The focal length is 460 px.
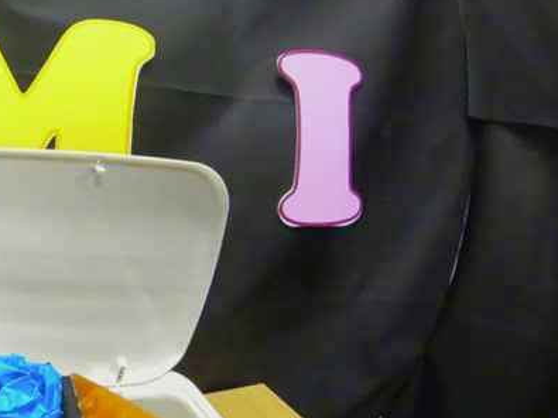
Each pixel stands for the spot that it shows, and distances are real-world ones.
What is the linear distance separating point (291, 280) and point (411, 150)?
1.090 ft

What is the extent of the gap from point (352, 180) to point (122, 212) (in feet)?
1.72

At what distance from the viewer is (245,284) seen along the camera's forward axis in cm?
66.7

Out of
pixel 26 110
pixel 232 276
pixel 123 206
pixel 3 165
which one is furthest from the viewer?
pixel 232 276

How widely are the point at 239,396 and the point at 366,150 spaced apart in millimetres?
481

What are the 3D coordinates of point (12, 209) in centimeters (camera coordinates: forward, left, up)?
(21.1, 14.2, -0.1)

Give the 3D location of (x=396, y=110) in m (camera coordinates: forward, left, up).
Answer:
(0.762, -0.221, 0.177)

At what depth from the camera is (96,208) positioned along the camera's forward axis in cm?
24.0

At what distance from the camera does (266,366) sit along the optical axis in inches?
29.12

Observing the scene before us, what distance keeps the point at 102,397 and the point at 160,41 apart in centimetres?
55.3

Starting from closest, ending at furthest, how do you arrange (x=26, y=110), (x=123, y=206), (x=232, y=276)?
(x=123, y=206) → (x=26, y=110) → (x=232, y=276)

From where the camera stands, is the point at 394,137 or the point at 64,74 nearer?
the point at 64,74

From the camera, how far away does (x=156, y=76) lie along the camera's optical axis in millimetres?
563

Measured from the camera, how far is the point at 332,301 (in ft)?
2.51

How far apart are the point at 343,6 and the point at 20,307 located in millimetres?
708

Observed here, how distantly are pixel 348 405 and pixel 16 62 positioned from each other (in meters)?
0.92

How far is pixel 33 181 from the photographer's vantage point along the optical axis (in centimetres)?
21.3

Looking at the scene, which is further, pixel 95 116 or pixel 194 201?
pixel 95 116

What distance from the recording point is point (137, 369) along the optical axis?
0.29 meters

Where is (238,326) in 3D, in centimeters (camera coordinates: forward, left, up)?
(68.5, 5.2, -20.2)

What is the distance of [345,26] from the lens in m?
0.70

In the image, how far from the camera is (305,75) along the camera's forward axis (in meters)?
0.68

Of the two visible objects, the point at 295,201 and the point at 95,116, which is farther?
the point at 295,201
